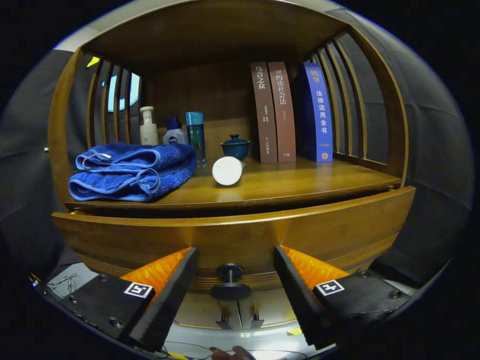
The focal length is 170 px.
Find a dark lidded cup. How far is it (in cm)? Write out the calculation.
Pixel: (235, 147)
Endpoints: (222, 142), (248, 150)
Size in the image = sqrt((248 - 222)^2 + (150 - 142)^2) = 27 px
Actual size: about 6.4 cm
Depth = focal length * actual size / size in the image = 170 * 6.4 / 27 = 40.3 cm
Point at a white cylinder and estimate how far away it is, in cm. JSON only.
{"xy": [227, 170], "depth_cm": 20.2}
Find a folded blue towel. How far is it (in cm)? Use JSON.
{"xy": [133, 171], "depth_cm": 17.1}
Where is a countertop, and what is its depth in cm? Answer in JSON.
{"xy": [312, 183], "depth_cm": 18.9}
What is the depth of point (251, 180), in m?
0.226
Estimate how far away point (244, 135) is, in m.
0.480
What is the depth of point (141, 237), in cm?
12.6
